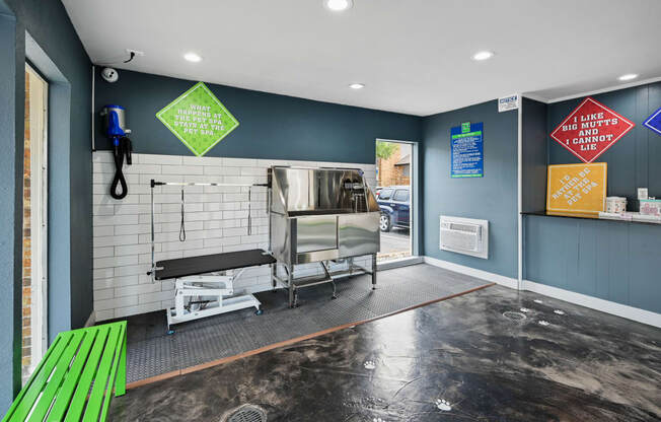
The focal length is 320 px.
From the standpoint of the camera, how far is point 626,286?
3338 millimetres

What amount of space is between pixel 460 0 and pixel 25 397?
9.84 ft

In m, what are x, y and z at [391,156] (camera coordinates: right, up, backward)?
(1.88, 1.66, -9.87)

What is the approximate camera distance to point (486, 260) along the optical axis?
4578mm

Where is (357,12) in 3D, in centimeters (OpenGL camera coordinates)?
(18, 135, -219)

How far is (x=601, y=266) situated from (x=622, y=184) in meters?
0.97

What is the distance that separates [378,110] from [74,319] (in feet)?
14.4

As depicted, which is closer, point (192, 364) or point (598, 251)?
point (192, 364)

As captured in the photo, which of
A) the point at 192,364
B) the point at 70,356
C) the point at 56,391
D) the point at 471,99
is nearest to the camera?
the point at 56,391

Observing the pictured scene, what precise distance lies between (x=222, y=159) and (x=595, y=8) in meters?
3.46

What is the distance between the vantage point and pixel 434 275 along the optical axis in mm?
4770

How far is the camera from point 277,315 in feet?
11.0

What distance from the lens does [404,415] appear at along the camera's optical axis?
74.6 inches

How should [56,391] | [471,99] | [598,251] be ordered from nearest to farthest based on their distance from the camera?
[56,391] → [598,251] → [471,99]

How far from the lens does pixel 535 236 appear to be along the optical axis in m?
4.10

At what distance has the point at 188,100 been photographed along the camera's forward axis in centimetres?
353

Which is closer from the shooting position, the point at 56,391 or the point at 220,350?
the point at 56,391

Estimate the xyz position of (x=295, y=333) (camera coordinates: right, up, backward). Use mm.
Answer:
(-321, -1120, -2959)

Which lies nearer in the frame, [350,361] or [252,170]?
[350,361]

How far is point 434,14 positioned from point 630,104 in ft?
9.68

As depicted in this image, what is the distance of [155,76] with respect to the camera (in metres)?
3.39

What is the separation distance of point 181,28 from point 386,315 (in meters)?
3.11

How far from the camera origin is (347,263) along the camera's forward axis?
15.5ft
